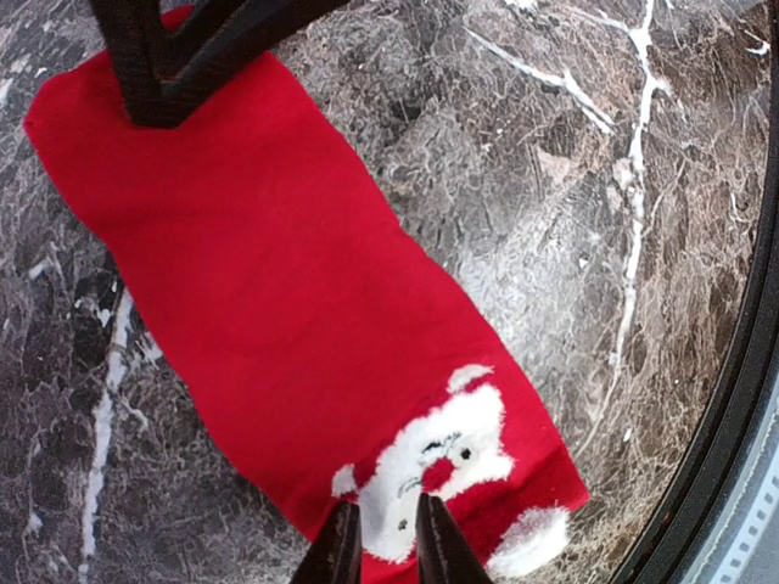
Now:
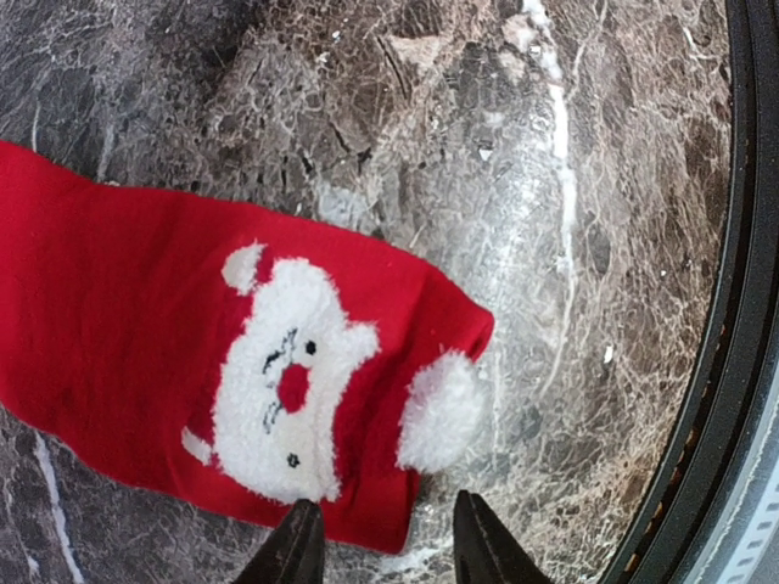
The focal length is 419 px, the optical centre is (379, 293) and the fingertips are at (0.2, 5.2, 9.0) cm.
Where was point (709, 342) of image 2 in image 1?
[695, 442]
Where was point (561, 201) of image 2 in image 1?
[623, 311]
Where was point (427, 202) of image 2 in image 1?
[537, 288]
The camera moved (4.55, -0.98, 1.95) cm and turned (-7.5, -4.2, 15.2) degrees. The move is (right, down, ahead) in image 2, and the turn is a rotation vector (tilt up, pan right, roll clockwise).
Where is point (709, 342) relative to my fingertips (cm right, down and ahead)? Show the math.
Match in image 1: (695, 442)
Lens distortion: too large to triangulate
Estimated depth ≈ 11.9 cm
Right of the camera ≈ 12.0 cm
Down from the camera ≈ 1.8 cm
Offset = (right, down, depth) - fingertips = (12.0, 1.8, 11.9) - (0.2, 5.2, 9.0) = (11.8, -3.4, 2.9) cm
Between the fingers? no
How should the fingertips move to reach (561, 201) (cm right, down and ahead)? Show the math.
Match in image 1: (623, 311)
Lens distortion: too large to triangulate
Estimated depth ≈ 11.2 cm
Right of the camera ≈ 5.3 cm
Down from the camera ≈ -2.7 cm
Offset = (right, down, depth) - fingertips = (5.3, -2.7, 11.2) - (0.2, 5.2, 9.0) = (5.1, -7.9, 2.2) cm
Between the fingers? no
